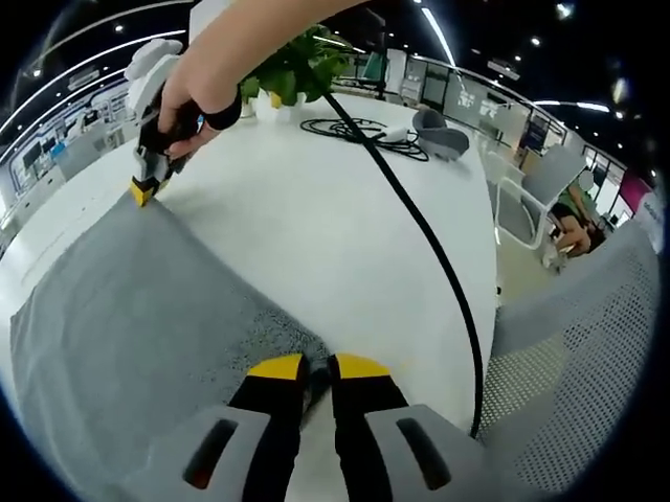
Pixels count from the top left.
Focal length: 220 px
Q1. Next, the distance between the spot at pixel (x=382, y=246) and the white table at (x=315, y=220). Measure in inches.
A1. 3

Q2. Next, the distance between the spot at pixel (x=137, y=289) and the potted plant at (x=293, y=68). Measure in inches.
A2. 20

Q3. Next, the distance between the spot at pixel (x=287, y=139) and the spot at pixel (x=243, y=280). Measure in inches.
A3. 14

